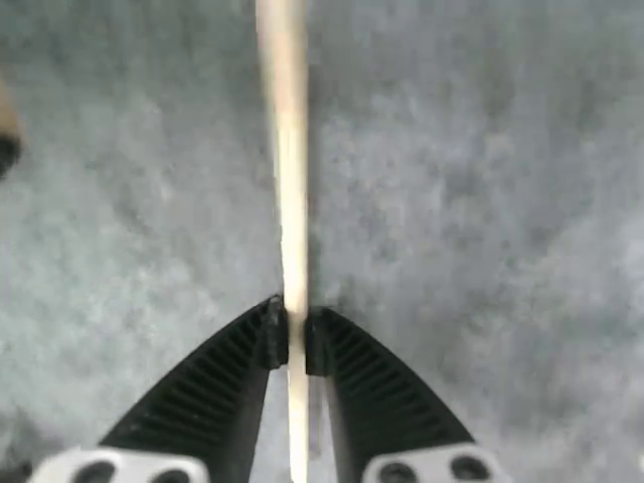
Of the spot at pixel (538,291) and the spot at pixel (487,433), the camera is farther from the spot at pixel (487,433).
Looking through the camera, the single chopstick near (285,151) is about 0.097m away.
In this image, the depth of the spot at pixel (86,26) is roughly 0.089m.
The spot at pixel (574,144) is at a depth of 0.095m.
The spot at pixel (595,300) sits 0.115m from the camera.
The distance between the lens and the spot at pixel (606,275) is 0.111m.
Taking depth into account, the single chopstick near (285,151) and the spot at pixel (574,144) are 0.061m apart.
